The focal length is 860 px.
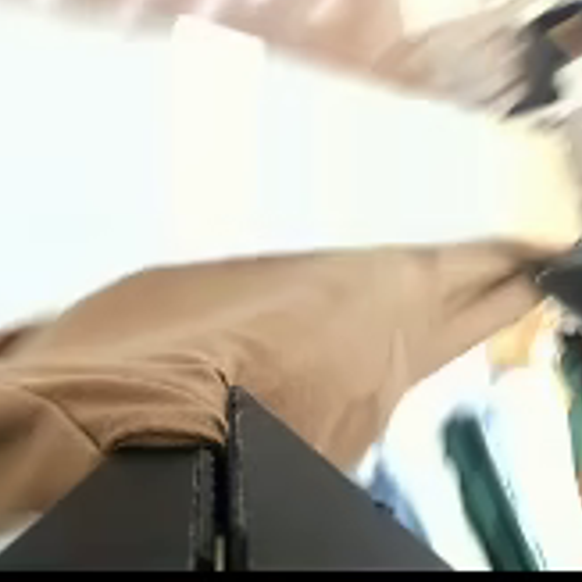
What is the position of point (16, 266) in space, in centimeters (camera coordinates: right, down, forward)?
(-19.9, -1.8, 61.0)

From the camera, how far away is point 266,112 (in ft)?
3.24

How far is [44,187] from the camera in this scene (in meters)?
0.66

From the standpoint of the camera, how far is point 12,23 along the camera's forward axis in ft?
2.30

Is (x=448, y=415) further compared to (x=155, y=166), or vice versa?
(x=448, y=415)

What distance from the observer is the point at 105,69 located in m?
0.78

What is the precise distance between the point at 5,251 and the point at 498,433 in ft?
2.78

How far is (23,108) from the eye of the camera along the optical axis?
2.184ft

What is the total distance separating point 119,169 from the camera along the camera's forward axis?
0.75 metres

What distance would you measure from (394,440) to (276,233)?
307 mm

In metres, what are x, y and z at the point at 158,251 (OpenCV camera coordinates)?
(-0.116, -0.035, 0.750)

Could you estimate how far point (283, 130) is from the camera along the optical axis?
3.286ft

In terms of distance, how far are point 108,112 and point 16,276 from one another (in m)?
0.22

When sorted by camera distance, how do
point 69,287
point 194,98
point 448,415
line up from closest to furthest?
point 69,287 < point 194,98 < point 448,415

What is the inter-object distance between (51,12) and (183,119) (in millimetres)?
165

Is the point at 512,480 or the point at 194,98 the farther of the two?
the point at 512,480

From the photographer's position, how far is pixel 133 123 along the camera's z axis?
2.570 ft

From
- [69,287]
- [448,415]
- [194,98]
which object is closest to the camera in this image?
[69,287]

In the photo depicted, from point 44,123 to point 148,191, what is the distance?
4.73 inches

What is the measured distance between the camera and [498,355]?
4.480ft

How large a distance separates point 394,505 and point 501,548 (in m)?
0.25

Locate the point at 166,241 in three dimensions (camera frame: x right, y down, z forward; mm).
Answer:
(-112, -45, 762)

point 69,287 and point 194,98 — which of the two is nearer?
point 69,287
